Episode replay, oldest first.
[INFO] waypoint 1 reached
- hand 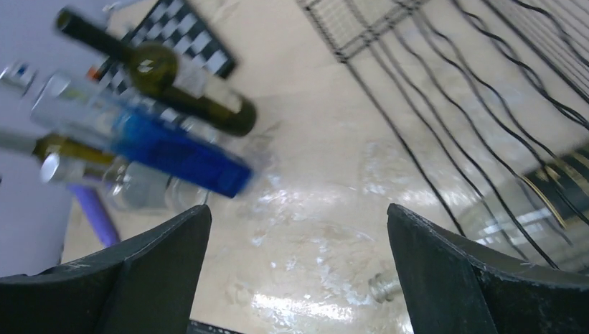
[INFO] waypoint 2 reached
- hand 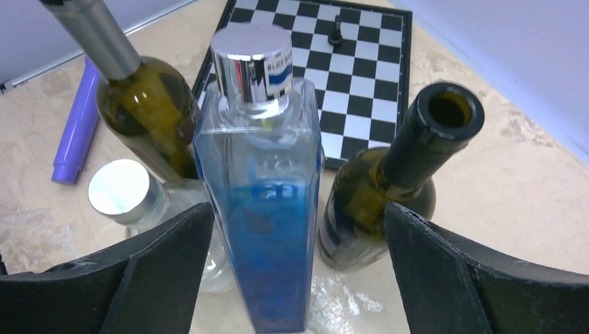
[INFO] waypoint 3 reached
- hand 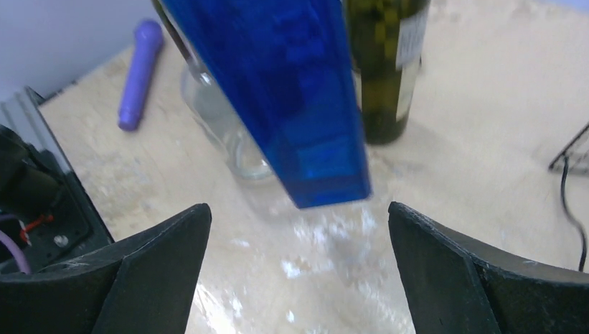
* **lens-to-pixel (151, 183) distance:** 43.9 centimeters
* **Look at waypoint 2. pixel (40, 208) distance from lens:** 41.2 centimeters
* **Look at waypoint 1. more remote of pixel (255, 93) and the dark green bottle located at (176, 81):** Pixel (255, 93)
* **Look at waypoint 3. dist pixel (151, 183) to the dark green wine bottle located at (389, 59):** 34.8 centimeters
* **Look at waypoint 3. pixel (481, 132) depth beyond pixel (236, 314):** 5.6 centimeters
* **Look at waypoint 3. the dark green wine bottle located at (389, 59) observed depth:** 28.0 centimeters
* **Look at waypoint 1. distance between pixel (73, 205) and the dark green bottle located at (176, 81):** 57.2 centimeters
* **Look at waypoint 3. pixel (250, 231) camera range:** 37.4 centimeters
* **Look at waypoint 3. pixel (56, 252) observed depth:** 39.6 centimeters
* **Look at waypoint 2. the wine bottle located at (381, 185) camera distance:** 19.1 centimeters
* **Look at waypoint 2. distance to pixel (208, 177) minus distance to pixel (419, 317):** 6.6 centimeters
